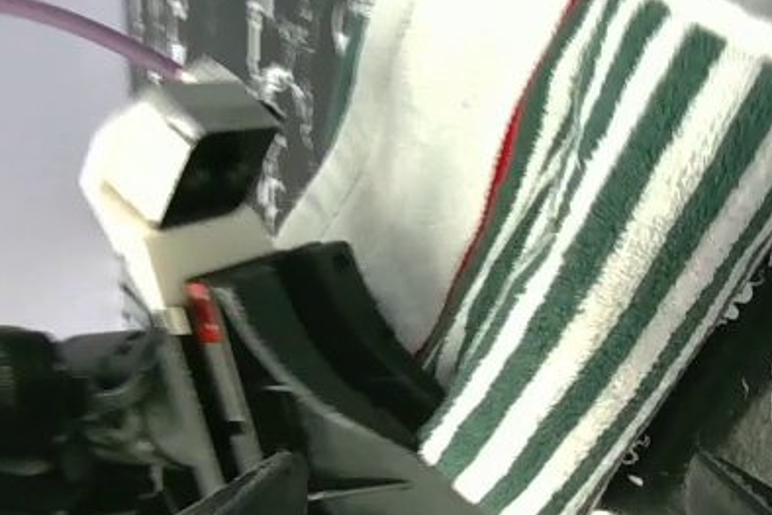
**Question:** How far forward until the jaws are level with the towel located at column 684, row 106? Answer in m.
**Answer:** 0.081 m forward.

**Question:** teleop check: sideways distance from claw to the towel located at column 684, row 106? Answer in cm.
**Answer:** 4.4 cm right.

